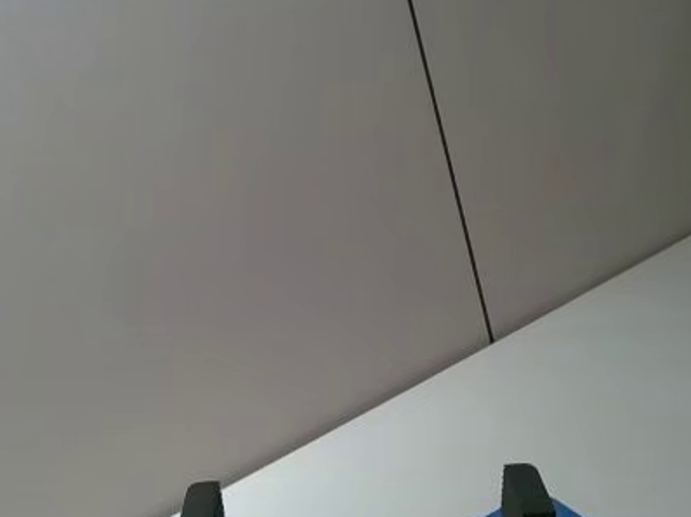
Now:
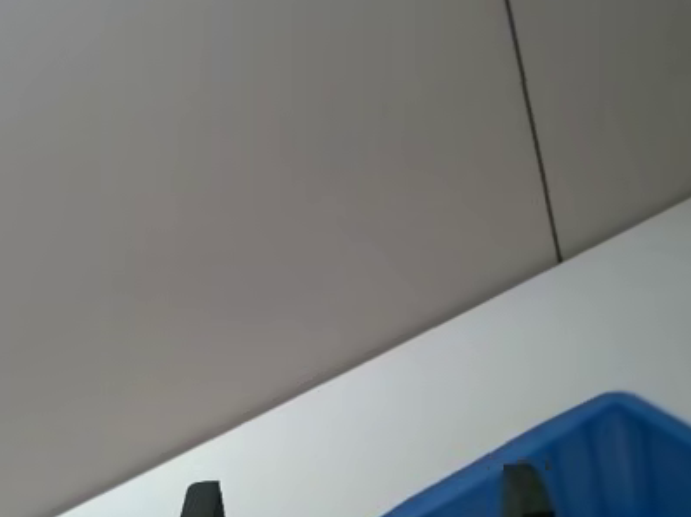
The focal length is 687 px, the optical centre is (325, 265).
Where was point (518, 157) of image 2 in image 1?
[445, 240]
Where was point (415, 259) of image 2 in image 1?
[344, 344]
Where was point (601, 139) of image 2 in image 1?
[525, 222]
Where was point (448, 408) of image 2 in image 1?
[376, 502]
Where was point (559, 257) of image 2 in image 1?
[491, 337]
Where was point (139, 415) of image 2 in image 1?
[53, 516]
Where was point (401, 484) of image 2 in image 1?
out of view
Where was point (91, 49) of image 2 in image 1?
[7, 139]
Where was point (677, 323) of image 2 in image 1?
[602, 408]
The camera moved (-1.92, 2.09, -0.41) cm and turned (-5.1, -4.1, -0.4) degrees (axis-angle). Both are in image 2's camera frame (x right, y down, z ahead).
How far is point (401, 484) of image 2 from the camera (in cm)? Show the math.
Same point in image 1: out of view, so can't triangulate
Depth by eye ≈ 43.9 cm
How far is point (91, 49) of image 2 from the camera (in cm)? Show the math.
Same point in image 1: (7, 139)
Lens distortion: small
Without the rotation = (7, 139) rotated by (5.1, 4.1, 0.4) degrees = (60, 77)
Disparity in x = 60 - 91 = -31 px
Pixels from centre = 60 - 325 = -265 px
Depth = (focal length × move right - pixels from centre × move ahead) / disparity = (687 × (-1.92) - (-265) × (-0.41)) / (-31) = (-1319.04 - 108.65) / (-31) = -1427.69 / (-31) = 46.1 cm
